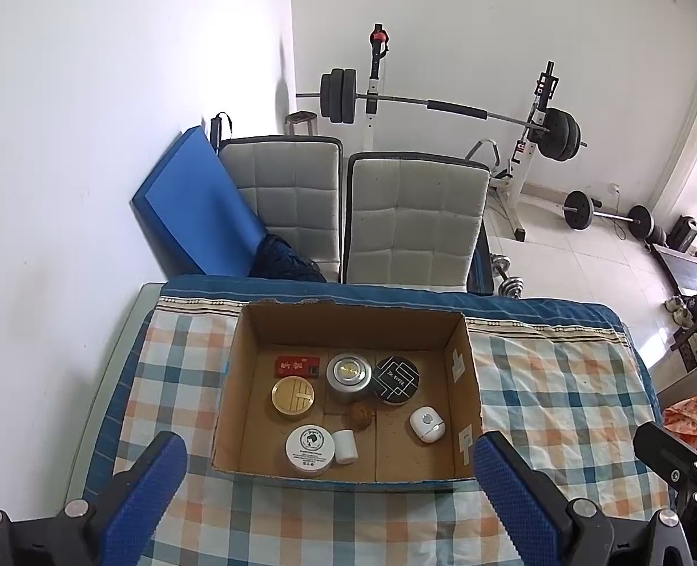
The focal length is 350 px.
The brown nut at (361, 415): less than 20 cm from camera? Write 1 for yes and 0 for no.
0
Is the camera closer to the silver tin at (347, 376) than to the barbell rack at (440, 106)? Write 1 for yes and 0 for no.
1
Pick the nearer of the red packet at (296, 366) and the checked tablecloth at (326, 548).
checked tablecloth
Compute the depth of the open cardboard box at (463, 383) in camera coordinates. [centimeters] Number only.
48.4
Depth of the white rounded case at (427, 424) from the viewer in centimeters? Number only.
47.5
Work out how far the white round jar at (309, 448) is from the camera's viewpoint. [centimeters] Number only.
42.9
